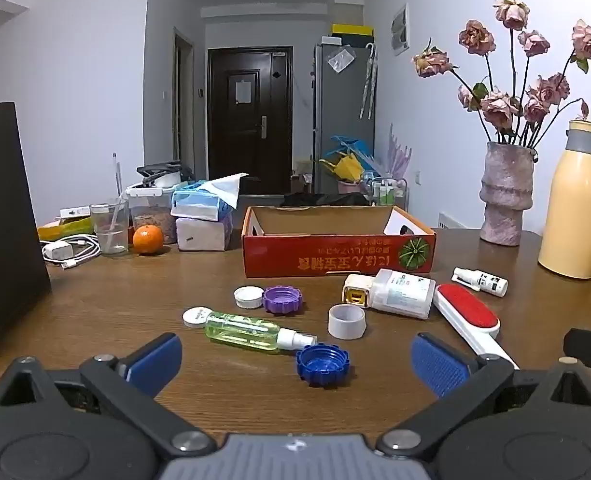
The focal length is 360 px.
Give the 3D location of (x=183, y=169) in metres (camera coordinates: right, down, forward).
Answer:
(-0.241, -0.151, 0.740)

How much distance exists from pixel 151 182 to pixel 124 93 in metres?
2.359

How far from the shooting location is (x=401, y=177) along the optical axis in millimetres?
2390

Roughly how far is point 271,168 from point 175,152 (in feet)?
5.184

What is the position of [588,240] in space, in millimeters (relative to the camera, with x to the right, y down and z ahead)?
(565, -3, 528)

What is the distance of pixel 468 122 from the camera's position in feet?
4.620

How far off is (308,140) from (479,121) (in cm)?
366.5

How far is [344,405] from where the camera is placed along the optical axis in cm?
30.4

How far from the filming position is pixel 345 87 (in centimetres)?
302.9

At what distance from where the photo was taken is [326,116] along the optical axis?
3.101 metres

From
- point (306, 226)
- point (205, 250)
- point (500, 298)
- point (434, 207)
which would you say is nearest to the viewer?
point (500, 298)

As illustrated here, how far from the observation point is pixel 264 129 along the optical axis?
4.757 meters

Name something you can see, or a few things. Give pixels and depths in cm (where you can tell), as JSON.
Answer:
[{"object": "ridged blue plastic cap", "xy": [323, 363]}, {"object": "brown wooden table", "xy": [116, 311], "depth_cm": 45.8}, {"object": "red cardboard box", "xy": [338, 246], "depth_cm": 57.0}]

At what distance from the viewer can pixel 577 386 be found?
6.9cm

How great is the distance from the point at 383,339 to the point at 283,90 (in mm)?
4717

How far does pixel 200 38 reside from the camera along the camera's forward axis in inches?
163.16

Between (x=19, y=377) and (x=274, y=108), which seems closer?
(x=19, y=377)

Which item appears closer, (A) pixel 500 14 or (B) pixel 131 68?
(A) pixel 500 14
